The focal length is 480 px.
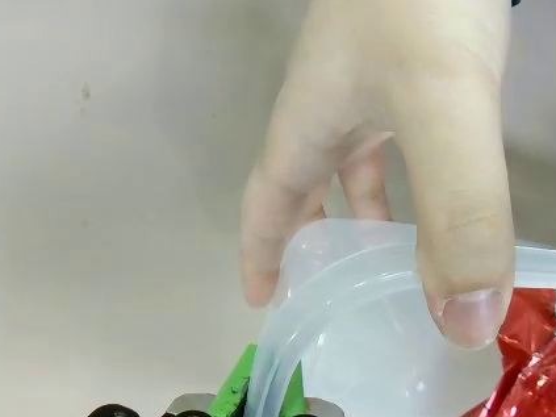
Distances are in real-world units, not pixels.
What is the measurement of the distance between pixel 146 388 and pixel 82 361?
0.186 feet

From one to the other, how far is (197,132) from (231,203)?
0.06 metres

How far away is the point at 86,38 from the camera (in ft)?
0.96

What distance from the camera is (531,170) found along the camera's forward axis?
1.087 feet

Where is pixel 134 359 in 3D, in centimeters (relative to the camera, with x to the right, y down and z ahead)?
(-11.0, 11.6, 34.4)

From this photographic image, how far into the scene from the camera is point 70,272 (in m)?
0.32

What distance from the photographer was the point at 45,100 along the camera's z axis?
0.959ft

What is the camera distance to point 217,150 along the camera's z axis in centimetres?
33.4

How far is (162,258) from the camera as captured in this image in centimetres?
33.8

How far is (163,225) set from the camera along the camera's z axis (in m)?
0.33

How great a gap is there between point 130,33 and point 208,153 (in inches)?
3.95

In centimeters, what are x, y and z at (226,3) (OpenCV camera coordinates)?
(-3.3, -14.5, 31.5)

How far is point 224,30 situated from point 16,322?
26.3 cm

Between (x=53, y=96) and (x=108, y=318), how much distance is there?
16.7cm

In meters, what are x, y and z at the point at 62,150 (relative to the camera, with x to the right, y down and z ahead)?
(-0.146, -0.042, 0.302)

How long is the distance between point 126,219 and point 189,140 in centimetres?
7.1

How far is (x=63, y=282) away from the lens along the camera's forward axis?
319 millimetres

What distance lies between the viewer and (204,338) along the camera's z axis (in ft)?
1.17
